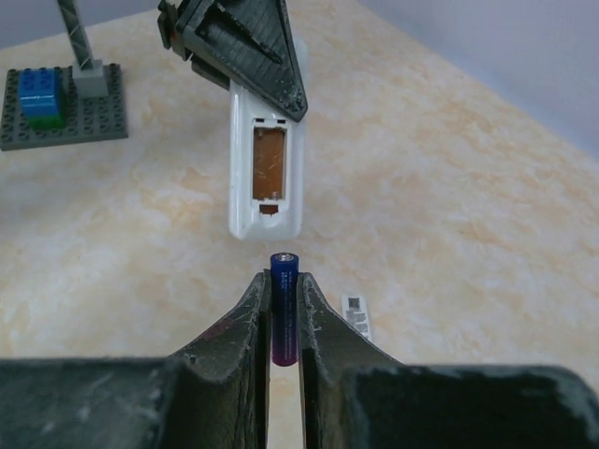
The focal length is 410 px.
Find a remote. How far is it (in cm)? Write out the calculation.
Location: (268, 179)
Opposite edges: (267, 103), (268, 240)
Span in pixels = √((268 − 267)² + (240 − 103)²) = 137 px
True span ≈ 8.6 cm
Distance from the camera = focal length × true span / span in pixels = 410 × 8.6 / 137 = 25.7 cm
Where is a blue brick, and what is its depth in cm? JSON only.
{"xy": [38, 92], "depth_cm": 41.5}
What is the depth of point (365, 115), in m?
0.537
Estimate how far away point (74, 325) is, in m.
0.332
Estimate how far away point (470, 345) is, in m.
0.369
